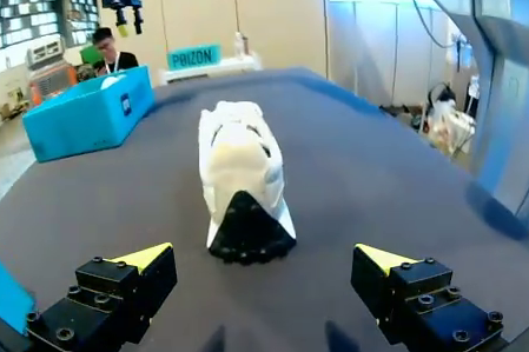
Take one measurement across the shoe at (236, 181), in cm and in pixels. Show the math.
Physical span ≈ 7.6 cm
Opposite edges: (201, 185), (284, 177)
Apparent span = √((284 − 201)² + (185 − 177)²) = 83 px
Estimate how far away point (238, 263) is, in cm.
23.4
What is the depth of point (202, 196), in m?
0.338
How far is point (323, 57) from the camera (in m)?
2.192
